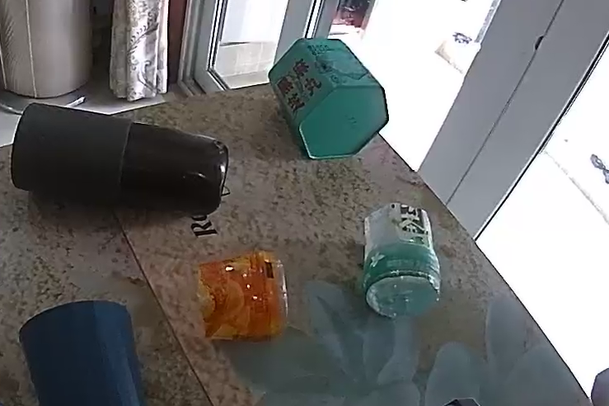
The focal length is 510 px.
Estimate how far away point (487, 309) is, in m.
0.45
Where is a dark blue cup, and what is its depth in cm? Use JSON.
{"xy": [91, 395], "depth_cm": 28.0}
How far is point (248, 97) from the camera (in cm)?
57.6
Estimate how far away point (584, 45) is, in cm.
55.0
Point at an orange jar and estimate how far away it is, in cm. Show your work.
Position in the image: (246, 296)
Edge pixels: (237, 256), (249, 340)
Apparent size = sqrt((249 - 237)^2 + (340 - 256)^2) = 85 px
Real size: about 5.9 cm
Distance = focal length * real size / apparent size = 510 * 5.9 / 85 = 35.4 cm
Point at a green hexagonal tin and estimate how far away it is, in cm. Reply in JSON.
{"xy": [329, 106], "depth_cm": 46.8}
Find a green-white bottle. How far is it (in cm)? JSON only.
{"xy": [399, 255], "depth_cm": 38.6}
